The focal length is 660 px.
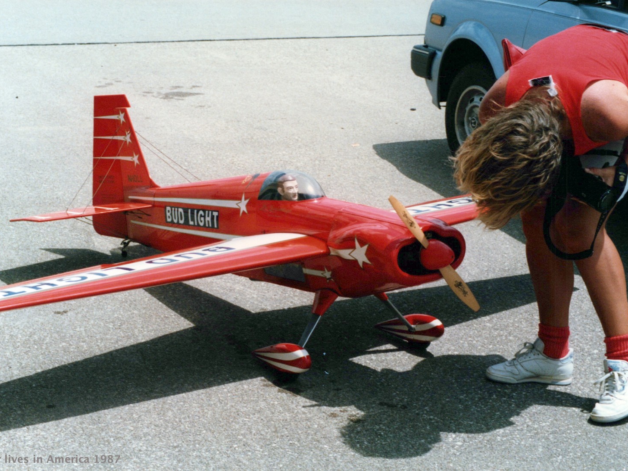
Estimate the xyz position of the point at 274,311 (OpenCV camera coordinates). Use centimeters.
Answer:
(-24, 47, 407)

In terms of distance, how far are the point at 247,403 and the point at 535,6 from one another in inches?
151

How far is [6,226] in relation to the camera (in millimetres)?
5066

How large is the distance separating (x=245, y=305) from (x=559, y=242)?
197cm

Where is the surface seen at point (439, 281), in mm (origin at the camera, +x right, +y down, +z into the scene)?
(858, 315, 4498)

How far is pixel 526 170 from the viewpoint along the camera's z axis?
2.48 m

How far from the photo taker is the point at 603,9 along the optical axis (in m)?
4.59

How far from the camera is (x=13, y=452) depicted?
278cm

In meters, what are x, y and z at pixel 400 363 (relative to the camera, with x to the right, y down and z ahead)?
(0.46, 0.68, 3.51)

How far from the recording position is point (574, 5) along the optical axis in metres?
4.82

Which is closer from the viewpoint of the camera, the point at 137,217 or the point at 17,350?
the point at 17,350

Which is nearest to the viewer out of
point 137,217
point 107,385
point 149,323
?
point 107,385

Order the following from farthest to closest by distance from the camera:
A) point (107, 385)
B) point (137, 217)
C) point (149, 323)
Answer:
point (137, 217) > point (149, 323) > point (107, 385)

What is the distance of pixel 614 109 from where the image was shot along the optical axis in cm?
251

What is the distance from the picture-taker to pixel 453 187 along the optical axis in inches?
236

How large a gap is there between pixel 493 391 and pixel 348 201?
2.67 metres

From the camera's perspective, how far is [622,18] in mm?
4364

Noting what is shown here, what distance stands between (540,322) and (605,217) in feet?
2.21

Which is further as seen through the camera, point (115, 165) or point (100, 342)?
point (115, 165)

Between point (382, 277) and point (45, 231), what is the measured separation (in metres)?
3.00

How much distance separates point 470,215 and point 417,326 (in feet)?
2.87

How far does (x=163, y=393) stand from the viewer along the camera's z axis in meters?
3.22
